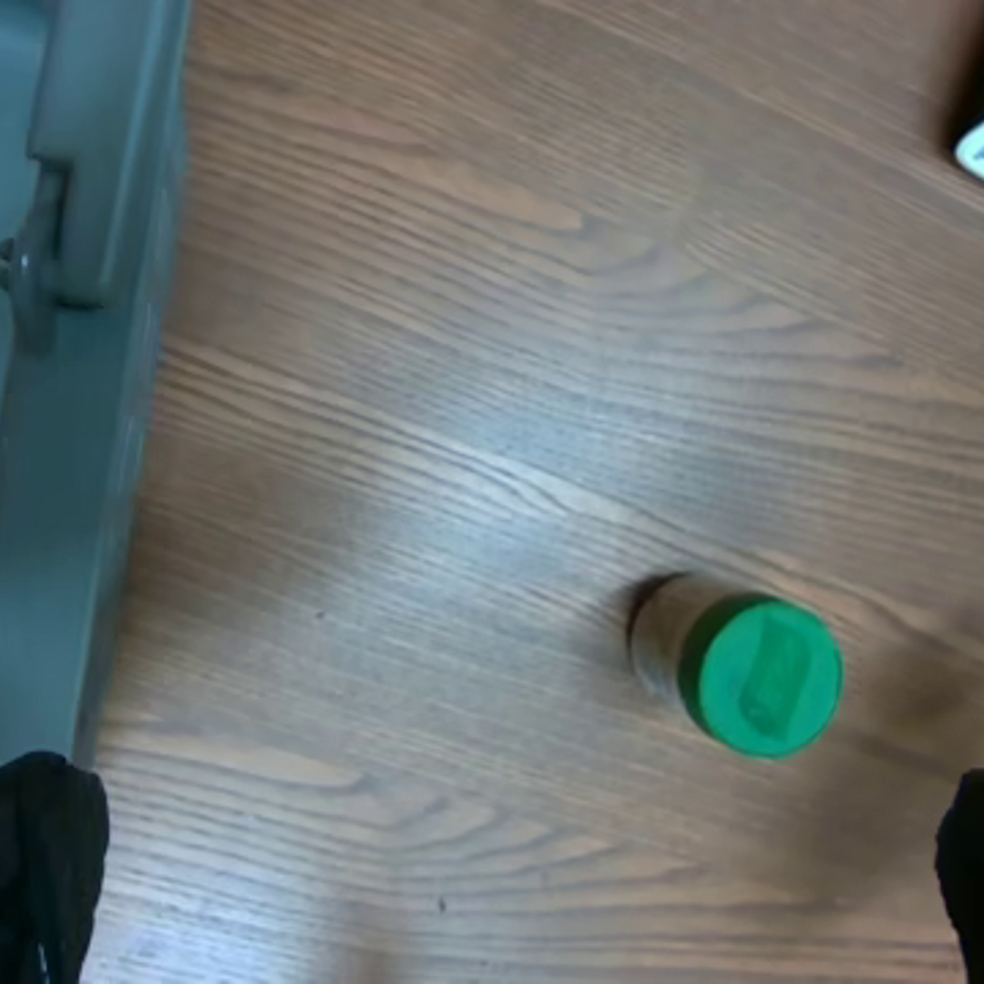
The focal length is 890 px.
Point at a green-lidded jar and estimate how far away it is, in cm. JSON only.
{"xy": [739, 660], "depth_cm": 36.1}
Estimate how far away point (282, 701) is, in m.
0.406
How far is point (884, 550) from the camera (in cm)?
46.9
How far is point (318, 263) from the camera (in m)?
0.400
